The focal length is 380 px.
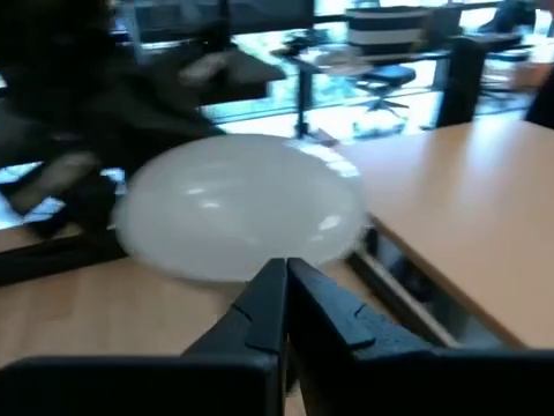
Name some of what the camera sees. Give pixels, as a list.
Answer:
- globe [239, 220]

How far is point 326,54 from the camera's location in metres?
2.15

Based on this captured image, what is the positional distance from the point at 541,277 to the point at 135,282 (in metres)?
0.61

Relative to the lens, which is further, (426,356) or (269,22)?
(269,22)

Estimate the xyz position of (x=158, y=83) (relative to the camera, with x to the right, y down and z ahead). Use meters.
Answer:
(-0.067, -0.070, 0.208)

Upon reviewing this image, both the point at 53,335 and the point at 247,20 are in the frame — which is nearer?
the point at 53,335

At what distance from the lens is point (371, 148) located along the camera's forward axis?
3.403 feet

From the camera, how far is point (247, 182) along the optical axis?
0.16 m

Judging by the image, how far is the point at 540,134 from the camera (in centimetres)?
108.8

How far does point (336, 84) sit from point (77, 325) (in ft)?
9.95

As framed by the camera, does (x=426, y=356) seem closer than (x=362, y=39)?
Yes

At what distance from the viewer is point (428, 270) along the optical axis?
0.62 metres

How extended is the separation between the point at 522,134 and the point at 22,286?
1.25 m

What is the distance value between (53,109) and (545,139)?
1213 millimetres

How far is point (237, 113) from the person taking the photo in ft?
10.08

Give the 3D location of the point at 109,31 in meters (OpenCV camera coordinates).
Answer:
(-0.097, -0.102, 0.209)

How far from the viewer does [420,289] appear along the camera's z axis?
61.3 cm

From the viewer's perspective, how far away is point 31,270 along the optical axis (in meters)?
0.56
